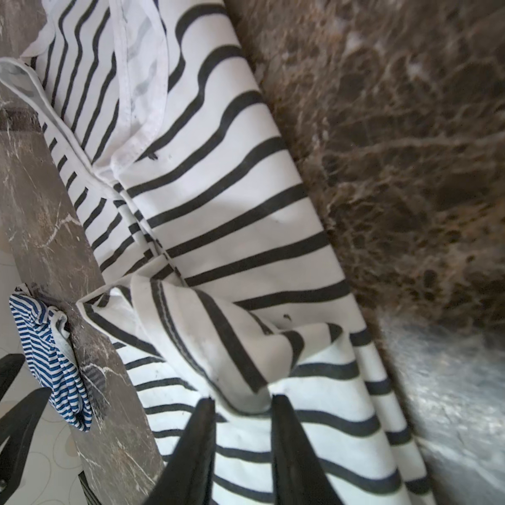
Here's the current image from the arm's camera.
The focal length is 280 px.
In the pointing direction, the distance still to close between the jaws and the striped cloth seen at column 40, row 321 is 24 cm.
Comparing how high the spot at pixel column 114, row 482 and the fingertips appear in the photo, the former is lower.
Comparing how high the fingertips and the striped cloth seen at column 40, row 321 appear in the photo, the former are lower.
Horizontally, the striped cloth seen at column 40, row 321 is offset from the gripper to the left.
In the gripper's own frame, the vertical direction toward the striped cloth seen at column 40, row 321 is down.
